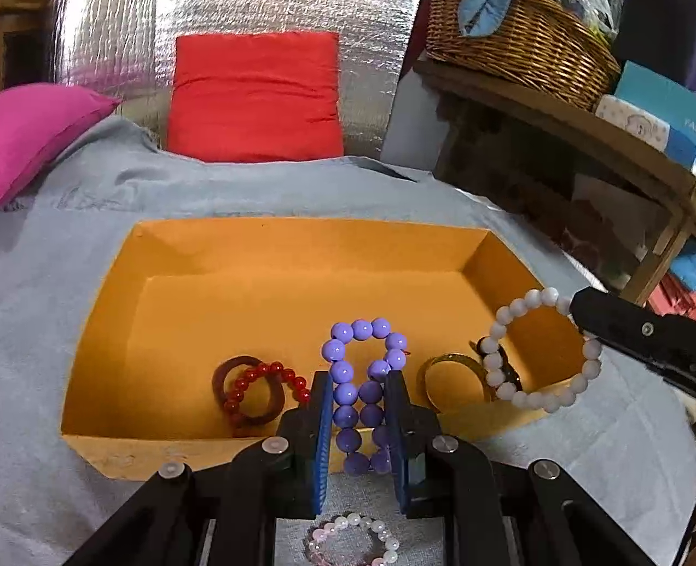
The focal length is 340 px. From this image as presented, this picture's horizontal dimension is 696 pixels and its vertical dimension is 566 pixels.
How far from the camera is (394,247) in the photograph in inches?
13.07

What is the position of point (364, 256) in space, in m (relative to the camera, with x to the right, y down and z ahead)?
(0.016, -0.026, 0.331)

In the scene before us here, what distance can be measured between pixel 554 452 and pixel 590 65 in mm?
723

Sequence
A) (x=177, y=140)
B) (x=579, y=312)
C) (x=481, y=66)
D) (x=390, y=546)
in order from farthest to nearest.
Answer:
(x=177, y=140) → (x=481, y=66) → (x=390, y=546) → (x=579, y=312)

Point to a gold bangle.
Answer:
(450, 363)

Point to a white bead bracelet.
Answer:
(534,399)

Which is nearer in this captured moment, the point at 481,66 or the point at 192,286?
the point at 192,286

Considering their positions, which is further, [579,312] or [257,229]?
[257,229]

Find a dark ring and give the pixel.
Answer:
(278,399)

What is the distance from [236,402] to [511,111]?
0.701 m

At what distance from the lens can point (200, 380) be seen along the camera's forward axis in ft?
0.702

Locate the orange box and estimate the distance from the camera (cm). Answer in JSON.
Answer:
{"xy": [299, 270], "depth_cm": 32.2}

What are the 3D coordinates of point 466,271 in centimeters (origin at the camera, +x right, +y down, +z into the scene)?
(13.9, -1.4, 37.6)

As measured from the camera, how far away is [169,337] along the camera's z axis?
237 millimetres

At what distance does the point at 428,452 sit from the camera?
71 mm

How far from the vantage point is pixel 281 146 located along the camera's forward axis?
2.148 ft

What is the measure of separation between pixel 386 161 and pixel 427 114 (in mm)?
211

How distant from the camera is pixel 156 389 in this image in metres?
0.200

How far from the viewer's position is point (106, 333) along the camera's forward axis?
0.608ft

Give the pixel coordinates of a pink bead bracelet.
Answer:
(354,549)

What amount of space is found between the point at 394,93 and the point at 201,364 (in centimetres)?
90.4

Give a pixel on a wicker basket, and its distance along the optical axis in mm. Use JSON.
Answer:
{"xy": [518, 34], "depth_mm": 451}

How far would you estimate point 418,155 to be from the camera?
1042mm
